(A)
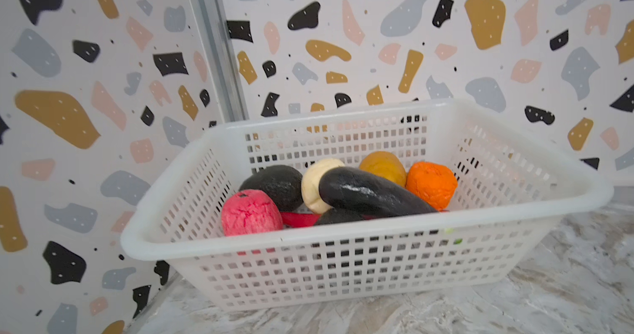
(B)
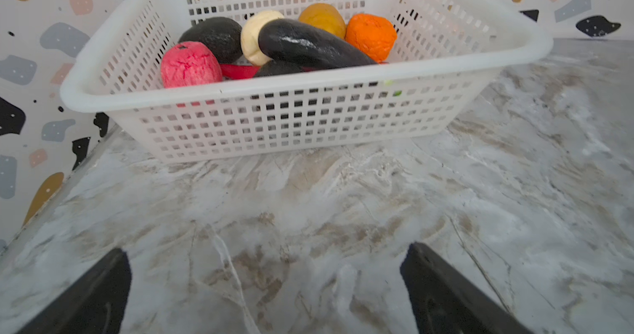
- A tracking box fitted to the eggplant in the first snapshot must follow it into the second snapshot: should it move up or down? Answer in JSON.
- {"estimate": "up"}
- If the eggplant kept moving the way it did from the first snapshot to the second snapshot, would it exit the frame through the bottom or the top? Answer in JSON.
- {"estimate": "the top"}
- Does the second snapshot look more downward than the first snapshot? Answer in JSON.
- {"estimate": "yes"}
